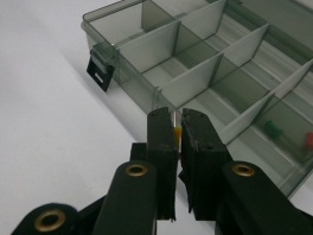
> I'd like to know the distance between the open compartment box at column 234, row 74 and the green pin at column 274, row 129.
(a) 10.3 cm
(b) 5.2 cm
b
> depth from camera for the open compartment box at column 234, row 74
(a) 5.9 cm
(b) 10.7 cm
(c) 19.5 cm
c
> What is the true 3D distance from the red pin at column 311, row 140 to point column 197, row 52?
(a) 10.7 cm
(b) 86.0 cm
(c) 21.5 cm
(d) 43.0 cm
a
